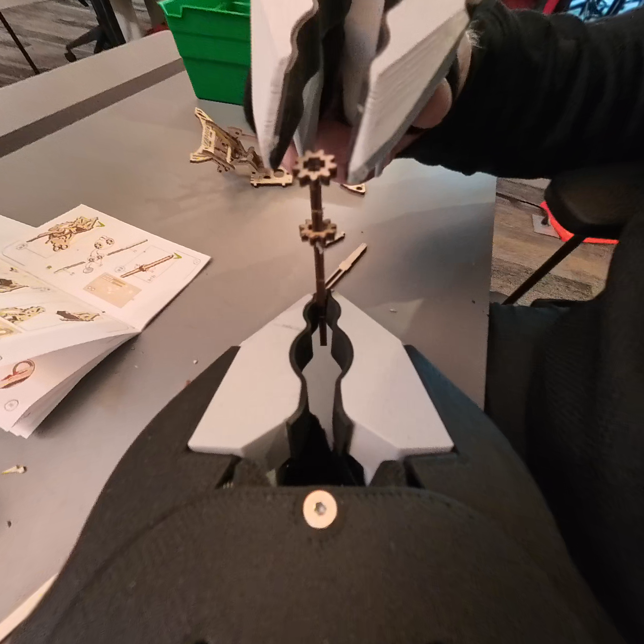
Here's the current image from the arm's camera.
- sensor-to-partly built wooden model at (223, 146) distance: 29.5 centimeters
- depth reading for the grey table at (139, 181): 31.4 centimeters
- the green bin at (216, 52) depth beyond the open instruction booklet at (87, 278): 14.8 centimeters
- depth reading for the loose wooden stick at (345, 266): 25.0 centimeters
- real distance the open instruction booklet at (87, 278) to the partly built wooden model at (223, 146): 19.1 centimeters
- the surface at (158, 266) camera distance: 24.5 centimeters
